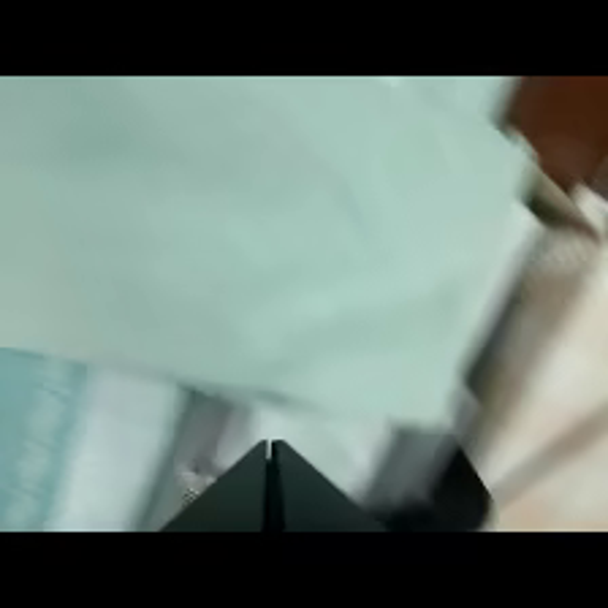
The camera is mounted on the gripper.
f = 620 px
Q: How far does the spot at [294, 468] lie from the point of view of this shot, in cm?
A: 16.9 centimetres
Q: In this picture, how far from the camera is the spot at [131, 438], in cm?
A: 40.6 centimetres
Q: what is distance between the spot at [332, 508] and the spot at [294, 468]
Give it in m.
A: 0.029 metres
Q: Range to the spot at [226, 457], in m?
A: 0.429 metres
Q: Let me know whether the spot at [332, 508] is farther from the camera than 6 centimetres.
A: yes
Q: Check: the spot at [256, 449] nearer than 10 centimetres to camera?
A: no
